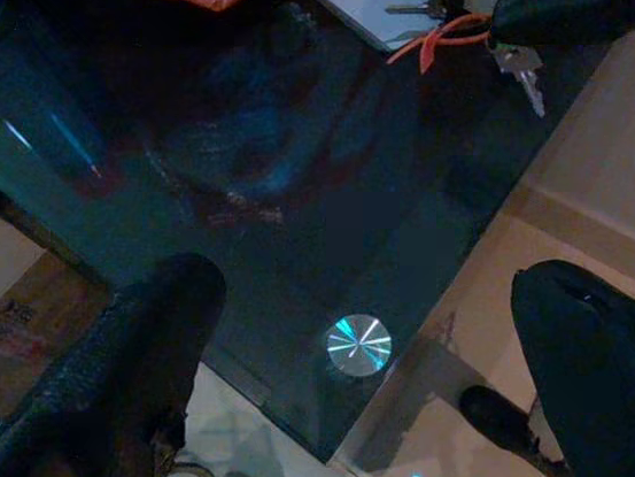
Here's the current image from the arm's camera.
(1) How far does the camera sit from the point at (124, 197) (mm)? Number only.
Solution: 252
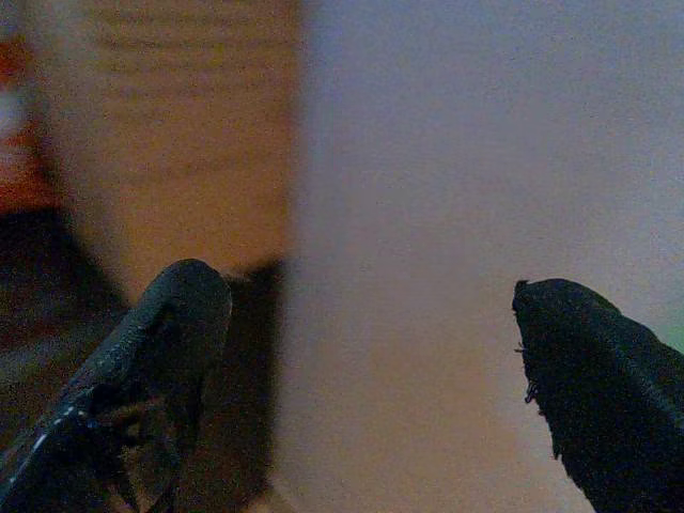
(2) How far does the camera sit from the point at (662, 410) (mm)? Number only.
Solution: 60
